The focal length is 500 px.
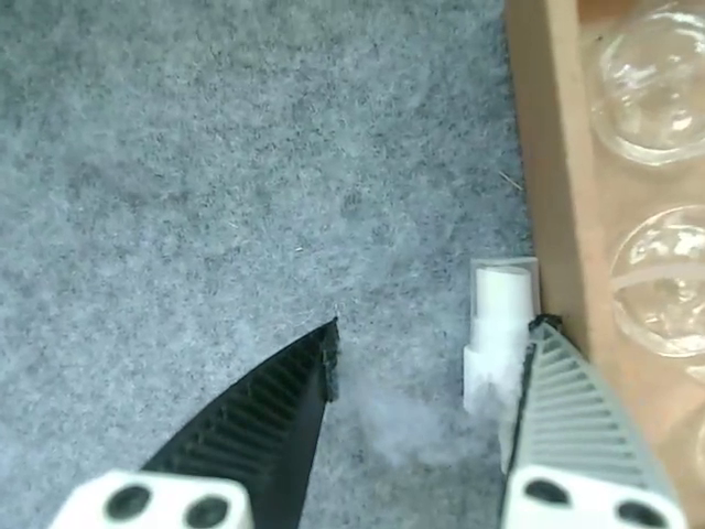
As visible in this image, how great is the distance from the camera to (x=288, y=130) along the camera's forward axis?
12.4 cm

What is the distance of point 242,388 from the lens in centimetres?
10.4

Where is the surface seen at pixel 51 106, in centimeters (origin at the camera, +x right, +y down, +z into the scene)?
(-7.9, -4.1, 13.1)

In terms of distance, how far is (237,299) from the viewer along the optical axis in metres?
0.135

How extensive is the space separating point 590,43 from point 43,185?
5.58 inches

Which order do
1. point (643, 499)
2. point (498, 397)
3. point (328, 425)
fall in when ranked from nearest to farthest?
point (643, 499)
point (498, 397)
point (328, 425)

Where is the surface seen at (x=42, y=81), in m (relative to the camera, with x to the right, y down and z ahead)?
(-0.081, -0.048, 0.130)

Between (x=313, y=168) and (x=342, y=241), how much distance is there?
2.0 cm

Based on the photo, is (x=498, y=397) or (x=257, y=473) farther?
(x=498, y=397)

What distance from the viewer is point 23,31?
0.420 ft

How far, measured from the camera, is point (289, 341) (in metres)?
0.135

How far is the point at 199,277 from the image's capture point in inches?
5.30

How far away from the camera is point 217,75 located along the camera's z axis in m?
0.124

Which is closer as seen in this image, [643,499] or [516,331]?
[643,499]

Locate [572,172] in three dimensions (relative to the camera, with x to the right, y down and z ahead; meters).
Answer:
(0.040, -0.017, 0.092)

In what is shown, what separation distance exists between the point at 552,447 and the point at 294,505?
0.166 feet

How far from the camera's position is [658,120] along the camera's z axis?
11.2 centimetres

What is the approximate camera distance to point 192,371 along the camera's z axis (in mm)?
140

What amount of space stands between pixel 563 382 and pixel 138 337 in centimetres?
11.0

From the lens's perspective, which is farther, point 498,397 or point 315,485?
point 315,485

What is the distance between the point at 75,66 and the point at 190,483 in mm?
109

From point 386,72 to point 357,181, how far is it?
1.04 inches

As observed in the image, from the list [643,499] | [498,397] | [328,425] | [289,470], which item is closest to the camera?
[643,499]
